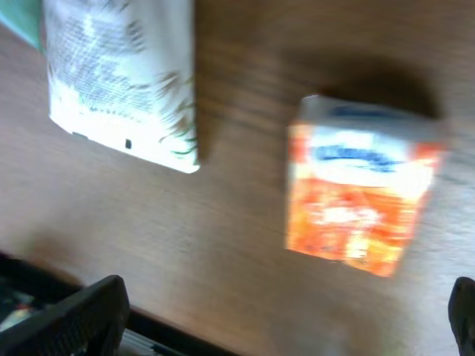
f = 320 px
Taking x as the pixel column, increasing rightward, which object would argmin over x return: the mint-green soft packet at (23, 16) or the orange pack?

The mint-green soft packet

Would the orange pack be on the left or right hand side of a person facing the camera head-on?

Left

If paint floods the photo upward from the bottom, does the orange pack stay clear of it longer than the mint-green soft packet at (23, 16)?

No

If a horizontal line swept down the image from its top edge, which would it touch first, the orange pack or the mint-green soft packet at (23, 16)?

The mint-green soft packet

